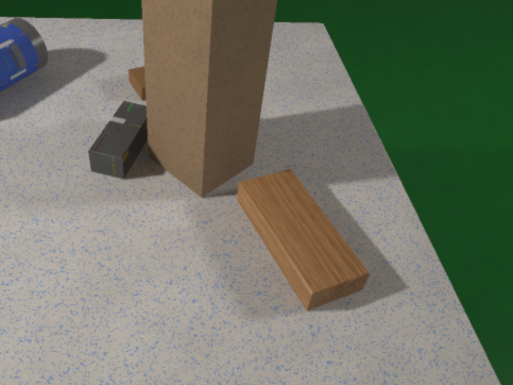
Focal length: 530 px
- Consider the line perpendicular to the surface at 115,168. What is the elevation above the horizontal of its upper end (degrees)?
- 0°.
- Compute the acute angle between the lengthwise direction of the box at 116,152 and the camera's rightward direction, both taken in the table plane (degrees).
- 78°.
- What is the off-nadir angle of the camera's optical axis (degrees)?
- 46°.
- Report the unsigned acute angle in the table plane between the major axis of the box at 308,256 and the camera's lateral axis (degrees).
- 63°.
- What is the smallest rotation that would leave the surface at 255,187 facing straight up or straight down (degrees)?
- 0°.
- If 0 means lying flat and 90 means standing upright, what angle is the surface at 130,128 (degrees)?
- 0°.
